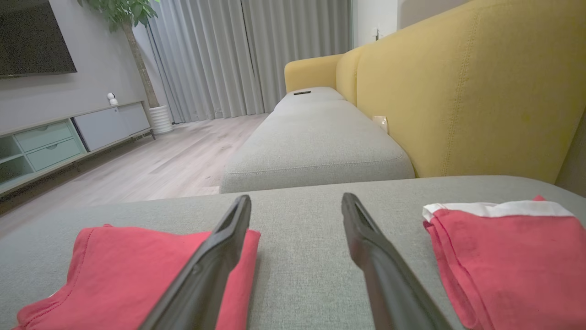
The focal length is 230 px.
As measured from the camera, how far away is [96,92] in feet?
8.030

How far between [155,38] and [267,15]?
5.821ft

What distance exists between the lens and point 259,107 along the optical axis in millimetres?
3777

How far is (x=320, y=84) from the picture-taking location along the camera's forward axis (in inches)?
106.34

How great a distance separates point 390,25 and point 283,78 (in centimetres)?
217.4

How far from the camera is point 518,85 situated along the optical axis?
1.392 feet

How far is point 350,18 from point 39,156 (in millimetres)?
3725

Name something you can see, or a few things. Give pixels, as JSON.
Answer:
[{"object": "TV", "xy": [32, 36]}]

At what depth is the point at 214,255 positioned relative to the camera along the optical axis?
0.075m

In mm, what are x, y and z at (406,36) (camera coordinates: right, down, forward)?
(358, -464, 699)

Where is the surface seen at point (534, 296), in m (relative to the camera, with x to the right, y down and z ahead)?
(0.156, 0.073, 0.136)

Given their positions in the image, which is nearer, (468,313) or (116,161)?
(468,313)

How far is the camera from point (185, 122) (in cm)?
396.5

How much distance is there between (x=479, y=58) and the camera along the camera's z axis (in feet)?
1.388

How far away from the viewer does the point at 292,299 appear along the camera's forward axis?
0.670 feet

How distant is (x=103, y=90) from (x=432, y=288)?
348.3 centimetres

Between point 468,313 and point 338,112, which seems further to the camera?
point 338,112

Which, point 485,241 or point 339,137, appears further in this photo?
point 339,137
